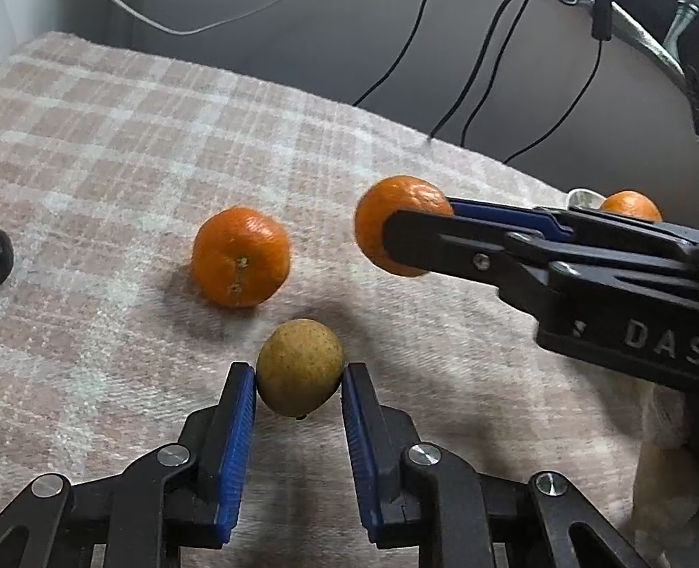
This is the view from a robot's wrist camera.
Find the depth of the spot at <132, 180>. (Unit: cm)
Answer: Roughly 17.3 cm.
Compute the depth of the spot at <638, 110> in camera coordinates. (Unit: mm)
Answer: About 417 mm from the camera.
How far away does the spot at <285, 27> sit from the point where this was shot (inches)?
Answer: 14.2 in or so.
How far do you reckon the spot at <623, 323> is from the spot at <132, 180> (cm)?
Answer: approx 19.4 cm
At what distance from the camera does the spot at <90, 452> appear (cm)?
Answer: Estimated at 10.2 cm.
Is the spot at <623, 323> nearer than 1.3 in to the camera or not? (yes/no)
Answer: No
